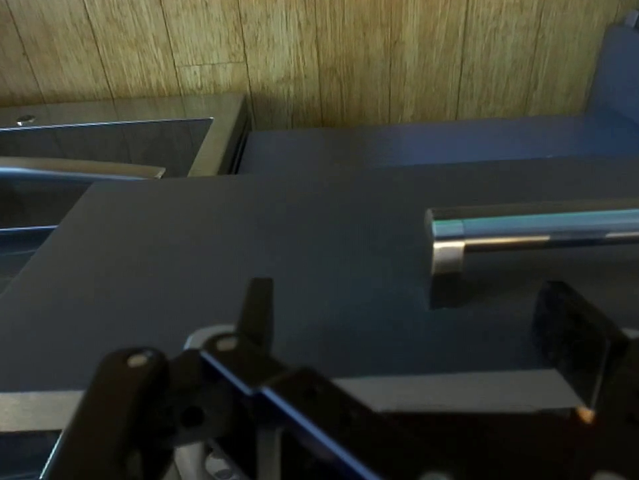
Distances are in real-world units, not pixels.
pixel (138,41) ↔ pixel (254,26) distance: 21.9 cm
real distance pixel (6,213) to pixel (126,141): 27.2 cm
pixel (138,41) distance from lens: 89.7 cm
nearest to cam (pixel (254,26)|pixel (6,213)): Pixel (6,213)
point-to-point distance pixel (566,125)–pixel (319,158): 48.2 cm
